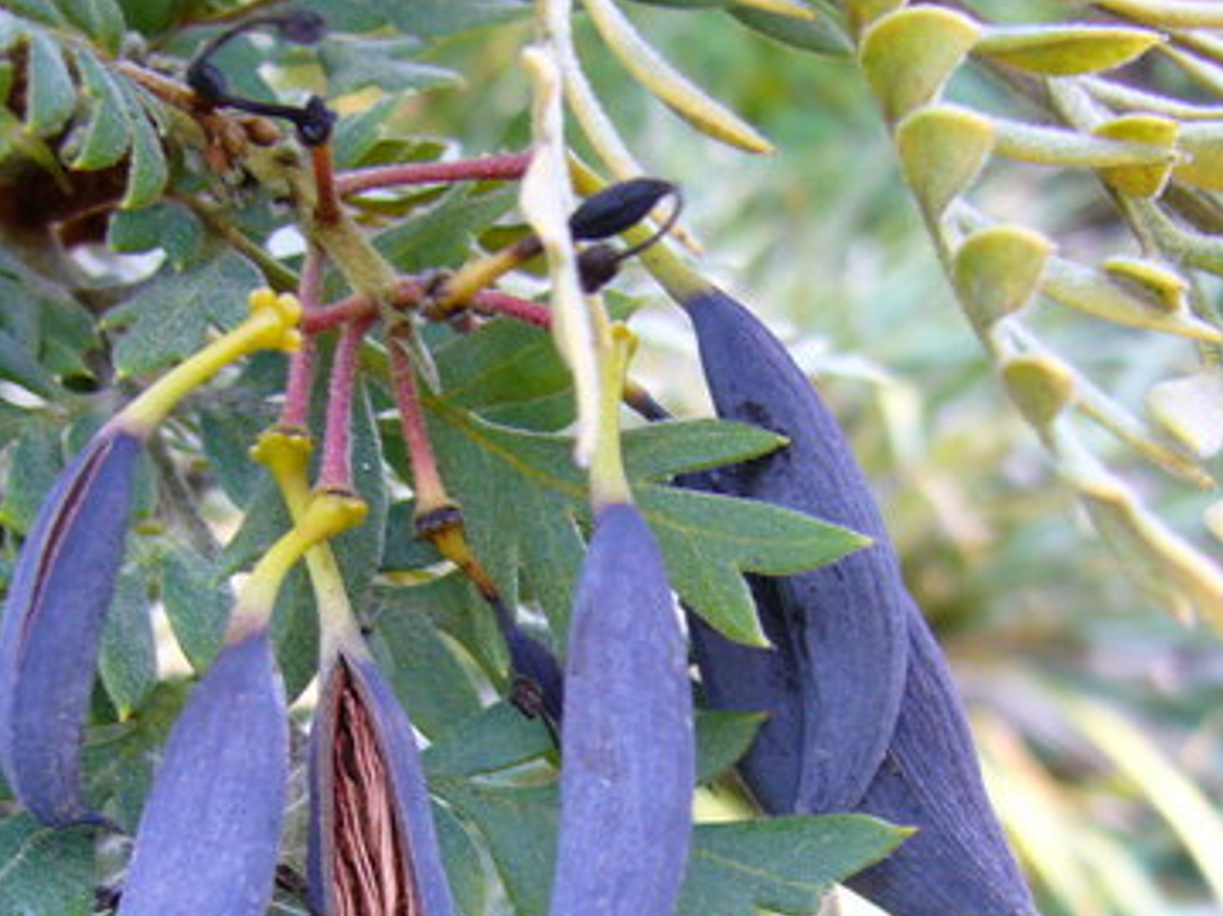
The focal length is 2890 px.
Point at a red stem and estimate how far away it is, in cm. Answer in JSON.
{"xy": [437, 171], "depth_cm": 19.5}
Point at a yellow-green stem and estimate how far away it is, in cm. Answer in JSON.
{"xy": [301, 505], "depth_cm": 18.7}
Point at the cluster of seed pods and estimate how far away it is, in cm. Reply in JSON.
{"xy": [369, 750], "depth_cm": 18.3}
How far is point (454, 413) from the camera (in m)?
0.201
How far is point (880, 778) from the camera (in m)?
0.198
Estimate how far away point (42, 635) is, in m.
0.180
